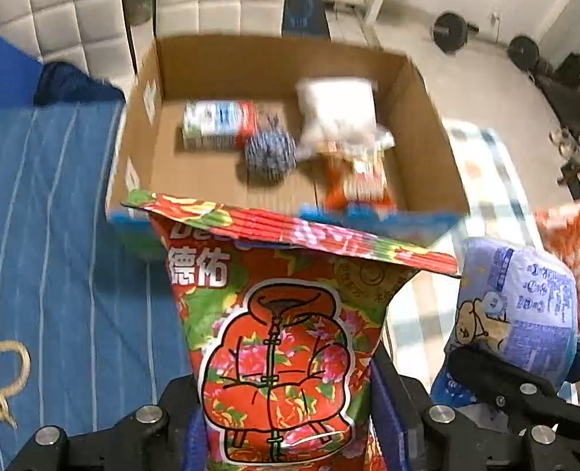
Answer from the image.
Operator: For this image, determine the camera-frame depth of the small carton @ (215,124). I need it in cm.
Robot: The depth is 39.6 cm.
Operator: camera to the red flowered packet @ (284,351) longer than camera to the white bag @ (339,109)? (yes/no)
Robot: No
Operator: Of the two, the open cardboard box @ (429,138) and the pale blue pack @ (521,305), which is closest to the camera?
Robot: The pale blue pack is the nearer one.
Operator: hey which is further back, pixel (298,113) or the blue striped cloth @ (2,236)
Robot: That's pixel (298,113).
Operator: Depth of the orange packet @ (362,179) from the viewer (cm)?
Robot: That's 38.0 cm.
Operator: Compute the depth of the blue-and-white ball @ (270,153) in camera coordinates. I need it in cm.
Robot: Estimated at 37.9 cm.
